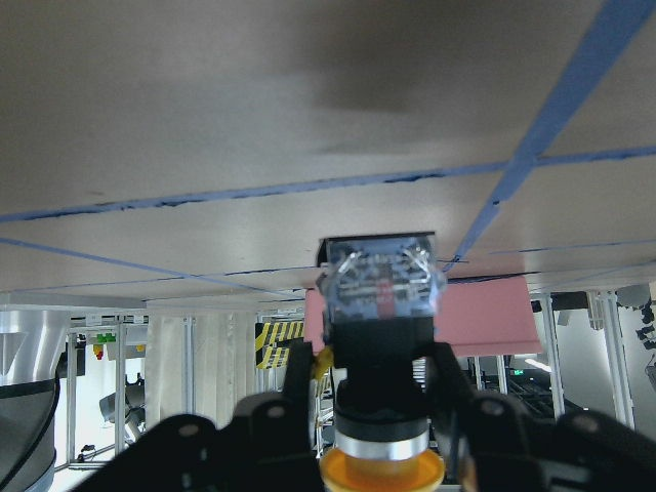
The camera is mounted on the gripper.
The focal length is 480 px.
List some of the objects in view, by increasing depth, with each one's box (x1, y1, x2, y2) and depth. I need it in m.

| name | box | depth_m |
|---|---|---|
| pink box | [304, 277, 543, 357] | 0.625 |
| white metal frame | [599, 292, 634, 429] | 1.190 |

